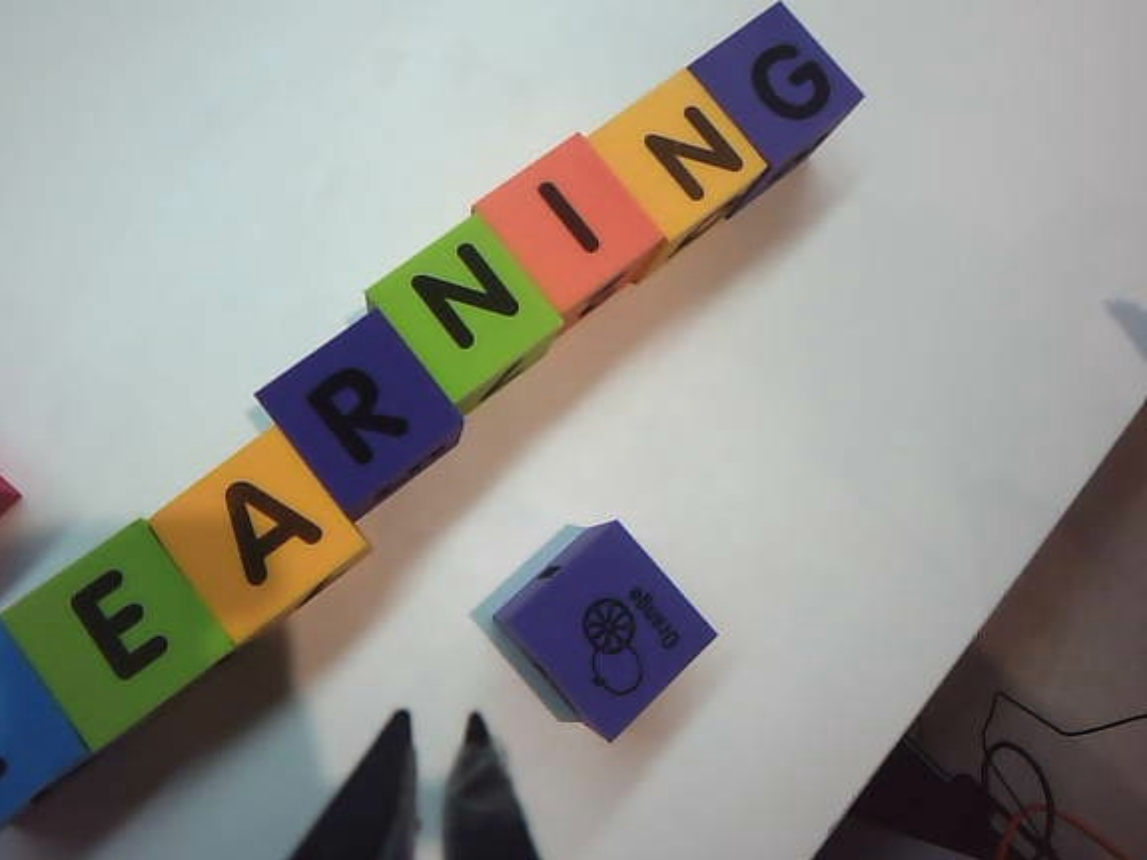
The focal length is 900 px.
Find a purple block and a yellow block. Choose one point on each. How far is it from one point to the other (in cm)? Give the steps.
Purple block: at (603, 623), depth ~ 29.7 cm
Yellow block: at (258, 533), depth ~ 28.9 cm
Difference across the image ~ 11.5 cm
Depth difference = 29.7 - 28.9 = 0.8 cm
Distance = sqrt(difference across the image**2 + depth difference**2) = sqrt(11.5**2 + 0.8**2) = 11.5 cm
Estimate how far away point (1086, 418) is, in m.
0.391
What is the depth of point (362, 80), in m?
0.381
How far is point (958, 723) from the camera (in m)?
1.116
